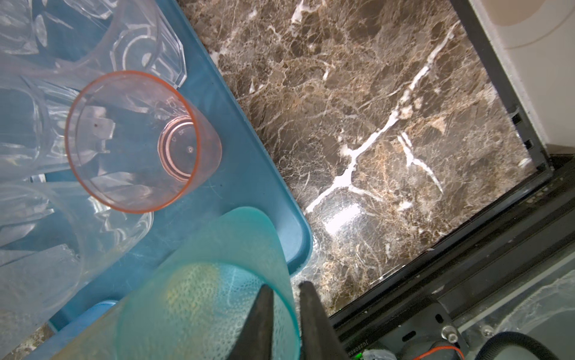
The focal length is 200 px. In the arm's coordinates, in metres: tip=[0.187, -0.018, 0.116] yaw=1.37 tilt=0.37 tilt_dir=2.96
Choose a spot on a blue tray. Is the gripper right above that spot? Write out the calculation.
Blue tray: at (246, 183)
Spot straight below the gripper: (288, 223)
Offset right in the picture ≈ -0.040 m
Offset up in the picture ≈ 0.038 m
Picture right, in the arm's axes = (cos(yaw), sin(yaw)) = (cos(1.37), sin(1.37)) = (0.199, 0.980)
Picture up, in the arm's axes = (-sin(yaw), cos(yaw)) = (-0.980, 0.199)
Move = offset right × picture right + offset up × picture up = -0.040 × (0.199, 0.980) + 0.038 × (-0.980, 0.199) = (-0.045, -0.032) m
Goal = tip + move = (0.187, -0.018) + (-0.045, -0.032) = (0.142, -0.050) m
Distance to move = √((-0.045)² + (-0.032)²) = 0.055 m
Lined up (within 0.02 m)? 0.055 ≥ 0.02, so no
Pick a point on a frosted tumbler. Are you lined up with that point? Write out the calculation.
Frosted tumbler: at (70, 219)
Spot straight below the gripper: (288, 223)
Offset right in the picture ≈ -0.127 m
Offset up in the picture ≈ 0.026 m
Picture right, in the arm's axes = (cos(yaw), sin(yaw)) = (cos(1.37), sin(1.37)) = (0.199, 0.980)
Picture up, in the arm's axes = (-sin(yaw), cos(yaw)) = (-0.980, 0.199)
Move = offset right × picture right + offset up × picture up = -0.127 × (0.199, 0.980) + 0.026 × (-0.980, 0.199) = (-0.051, -0.119) m
Goal = tip + move = (0.187, -0.018) + (-0.051, -0.119) = (0.136, -0.137) m
Distance to move = √((-0.051)² + (-0.119)²) = 0.129 m
Lined up (within 0.02 m)? 0.129 ≥ 0.02, so no
